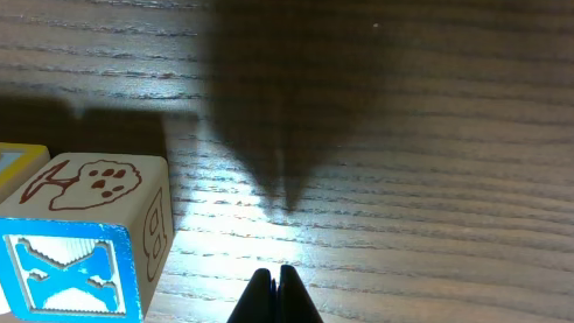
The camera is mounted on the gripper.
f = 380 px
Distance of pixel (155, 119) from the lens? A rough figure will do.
around 9 cm
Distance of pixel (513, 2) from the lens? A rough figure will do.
around 9 cm
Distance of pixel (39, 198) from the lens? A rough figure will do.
around 8 cm
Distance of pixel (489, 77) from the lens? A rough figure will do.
around 9 cm
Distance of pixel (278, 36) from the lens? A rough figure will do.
around 9 cm
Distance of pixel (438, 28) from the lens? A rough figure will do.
around 9 cm
